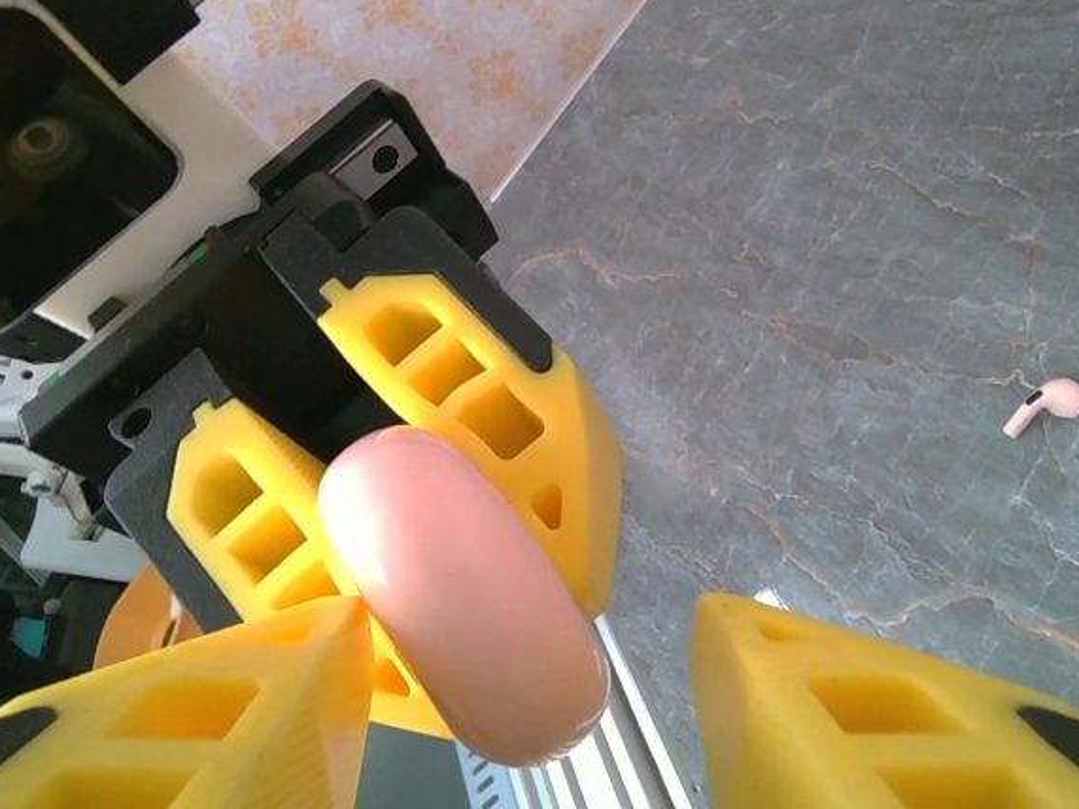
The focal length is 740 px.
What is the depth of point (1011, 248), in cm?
33.7
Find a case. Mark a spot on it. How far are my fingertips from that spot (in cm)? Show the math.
Where the fingertips would meet: pixel (533, 627), depth ≈ 9.3 cm
Case: pixel (458, 592), depth ≈ 8.6 cm
Ahead = object depth − fingertip depth = 8.6 − 9.3 = -0.7 cm
Right of the fingertips ≈ -0.9 cm
Down from the fingertips ≈ -0.7 cm
Straight-line distance = √(ahead² + right² + down²) = √((-0.7)² + (-0.9)² + (-0.7)²) = 1.3 cm
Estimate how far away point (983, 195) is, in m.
0.36
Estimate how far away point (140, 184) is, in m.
0.10
